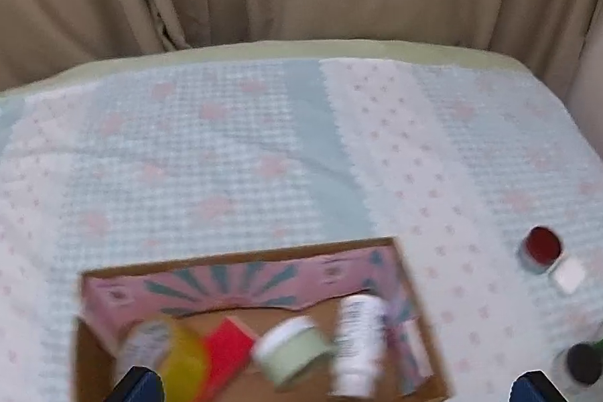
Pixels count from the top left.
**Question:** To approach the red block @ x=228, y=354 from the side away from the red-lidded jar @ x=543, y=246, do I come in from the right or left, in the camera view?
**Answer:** Left.

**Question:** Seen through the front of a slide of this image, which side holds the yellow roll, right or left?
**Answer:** Left.

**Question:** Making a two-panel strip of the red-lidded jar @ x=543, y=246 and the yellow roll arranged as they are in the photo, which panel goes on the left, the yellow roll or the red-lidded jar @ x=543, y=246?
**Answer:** The yellow roll.

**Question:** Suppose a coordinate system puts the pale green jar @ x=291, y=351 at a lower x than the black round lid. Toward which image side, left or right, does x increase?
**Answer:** Right.

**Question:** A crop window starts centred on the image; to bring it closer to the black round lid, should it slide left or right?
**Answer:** Right.

